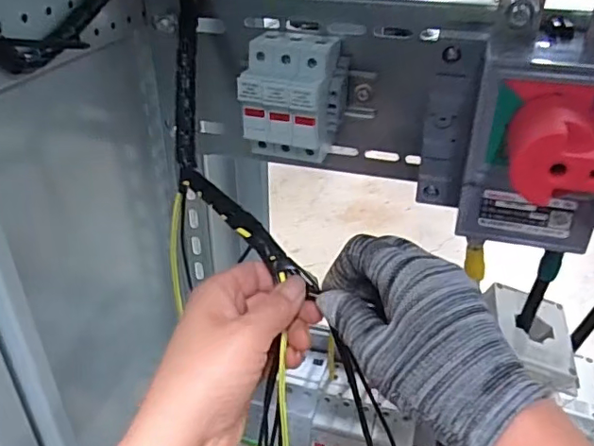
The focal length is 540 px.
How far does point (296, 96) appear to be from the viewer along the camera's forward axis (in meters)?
0.333

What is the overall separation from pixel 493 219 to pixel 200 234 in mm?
281

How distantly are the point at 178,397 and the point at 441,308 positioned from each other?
138 millimetres

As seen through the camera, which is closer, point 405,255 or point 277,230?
point 405,255

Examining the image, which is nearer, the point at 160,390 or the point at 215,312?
the point at 160,390

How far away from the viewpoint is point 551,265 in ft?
1.210

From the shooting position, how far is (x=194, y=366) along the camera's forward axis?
27.5 centimetres

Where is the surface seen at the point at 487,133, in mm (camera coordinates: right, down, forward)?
(102, -48, 288)

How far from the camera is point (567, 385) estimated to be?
378 mm

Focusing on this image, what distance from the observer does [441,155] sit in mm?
343

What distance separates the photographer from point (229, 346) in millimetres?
282

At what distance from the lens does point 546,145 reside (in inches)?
9.33

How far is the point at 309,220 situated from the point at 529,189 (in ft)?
6.932

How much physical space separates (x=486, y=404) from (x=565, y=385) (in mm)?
168

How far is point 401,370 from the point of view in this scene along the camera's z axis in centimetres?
26.6

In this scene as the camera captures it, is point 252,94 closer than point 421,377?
No

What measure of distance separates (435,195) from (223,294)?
15.5 cm

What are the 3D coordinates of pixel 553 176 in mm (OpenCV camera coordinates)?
(116, -21, 244)

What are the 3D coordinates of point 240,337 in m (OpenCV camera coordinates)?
(-0.030, 0.061, 0.285)

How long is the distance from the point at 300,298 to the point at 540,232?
0.481ft

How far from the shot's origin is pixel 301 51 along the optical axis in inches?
13.53

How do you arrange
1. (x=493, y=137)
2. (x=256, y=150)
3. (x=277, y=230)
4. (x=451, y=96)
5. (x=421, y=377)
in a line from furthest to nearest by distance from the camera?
1. (x=277, y=230)
2. (x=256, y=150)
3. (x=451, y=96)
4. (x=493, y=137)
5. (x=421, y=377)

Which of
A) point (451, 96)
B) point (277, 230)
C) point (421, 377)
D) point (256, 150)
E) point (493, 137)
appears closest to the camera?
point (421, 377)
